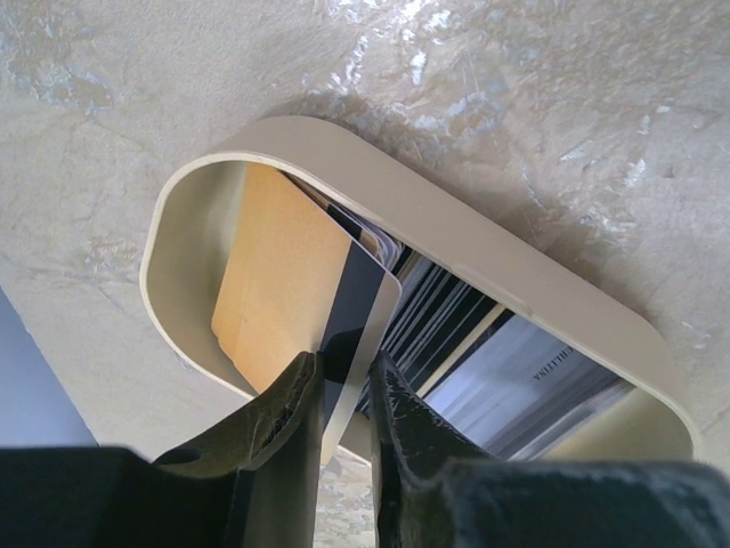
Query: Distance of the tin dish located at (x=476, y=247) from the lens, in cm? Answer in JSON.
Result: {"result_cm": 14.0}
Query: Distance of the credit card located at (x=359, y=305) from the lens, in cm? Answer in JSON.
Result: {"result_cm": 13.7}
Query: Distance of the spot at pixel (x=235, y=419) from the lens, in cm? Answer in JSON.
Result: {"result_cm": 9.0}
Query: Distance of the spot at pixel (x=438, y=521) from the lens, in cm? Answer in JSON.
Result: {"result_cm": 3.8}
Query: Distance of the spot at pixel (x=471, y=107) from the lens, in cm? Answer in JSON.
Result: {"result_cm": 14.8}
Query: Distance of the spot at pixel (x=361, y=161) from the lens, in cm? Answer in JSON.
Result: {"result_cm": 14.3}
